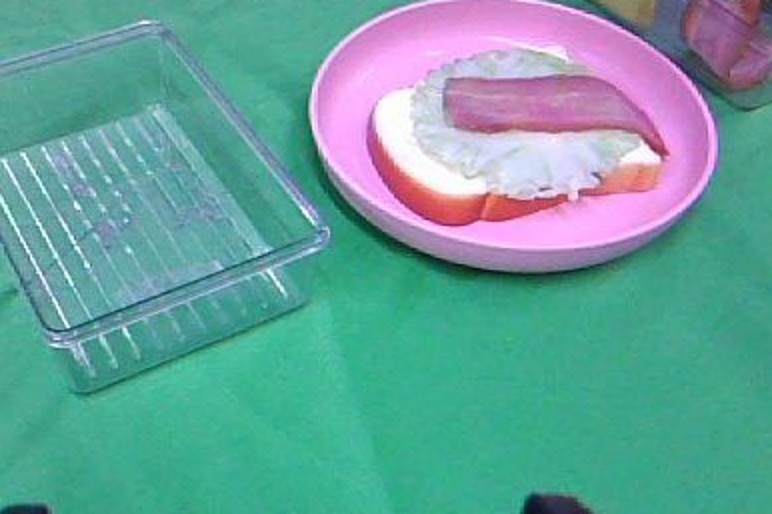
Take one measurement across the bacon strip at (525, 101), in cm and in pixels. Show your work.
Real size ≈ 10.9 cm
Opposite edges: (444, 92), (646, 116)
Size in pixels = √((646 − 444)² + (116 − 92)²) = 203 px
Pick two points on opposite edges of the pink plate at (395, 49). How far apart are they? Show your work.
Real size ≈ 20.7 cm
Opposite edges: (315, 134), (715, 134)
Size in pixels = 715 − 315 = 400 px
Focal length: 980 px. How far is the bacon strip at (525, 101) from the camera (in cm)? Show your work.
Distance from the camera = focal length × real size ÷ size in pixels = 980 × 10.9 ÷ 203 = 52.6 cm
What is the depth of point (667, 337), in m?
0.47
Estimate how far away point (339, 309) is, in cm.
47.3
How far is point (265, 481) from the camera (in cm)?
41.1
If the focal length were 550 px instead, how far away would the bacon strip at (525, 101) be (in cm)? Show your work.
Distance from the camera = focal length × real size ÷ size in pixels = 550 × 10.9 ÷ 203 = 29.5 cm
